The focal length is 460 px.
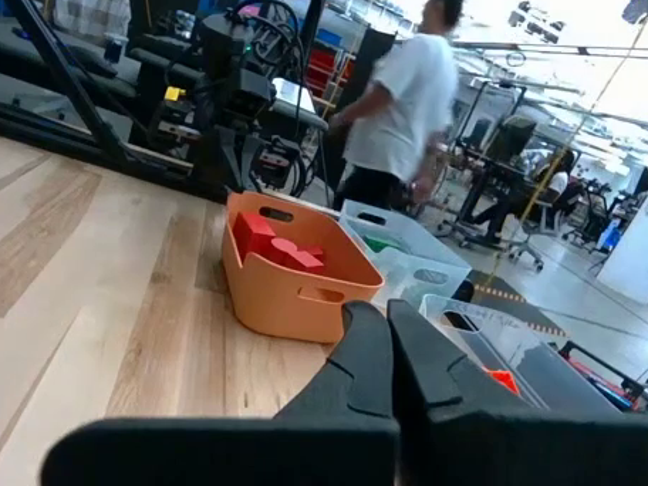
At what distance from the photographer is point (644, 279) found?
4321 mm

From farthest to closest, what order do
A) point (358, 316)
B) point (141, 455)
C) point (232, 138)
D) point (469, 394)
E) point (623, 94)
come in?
1. point (623, 94)
2. point (232, 138)
3. point (358, 316)
4. point (469, 394)
5. point (141, 455)

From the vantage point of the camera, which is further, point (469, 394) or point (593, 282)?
point (593, 282)

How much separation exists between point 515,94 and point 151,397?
17.244ft

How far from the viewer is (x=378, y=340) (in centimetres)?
8.5

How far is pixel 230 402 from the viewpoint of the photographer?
0.34 m

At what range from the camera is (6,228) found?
0.42 metres

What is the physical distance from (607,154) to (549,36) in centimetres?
136.3

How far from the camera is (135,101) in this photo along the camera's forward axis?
100.9cm

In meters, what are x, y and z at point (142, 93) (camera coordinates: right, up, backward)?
(-0.397, 0.328, -1.007)

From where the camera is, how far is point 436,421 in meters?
0.06

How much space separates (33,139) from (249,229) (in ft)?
1.16

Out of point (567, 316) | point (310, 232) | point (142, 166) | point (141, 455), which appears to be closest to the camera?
point (141, 455)

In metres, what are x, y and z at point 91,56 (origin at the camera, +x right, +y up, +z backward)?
(-0.530, 0.426, -1.047)

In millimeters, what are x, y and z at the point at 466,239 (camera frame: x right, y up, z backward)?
(1586, 38, -5096)

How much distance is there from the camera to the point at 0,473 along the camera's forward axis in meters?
0.23

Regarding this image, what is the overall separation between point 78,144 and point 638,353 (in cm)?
410.0

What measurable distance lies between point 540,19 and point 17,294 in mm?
5422

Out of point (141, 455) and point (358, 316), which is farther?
point (358, 316)

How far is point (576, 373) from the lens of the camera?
1.462 feet

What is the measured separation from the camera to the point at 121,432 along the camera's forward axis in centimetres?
3.6

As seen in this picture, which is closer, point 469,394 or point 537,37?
point 469,394

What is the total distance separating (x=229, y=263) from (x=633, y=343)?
4204 mm
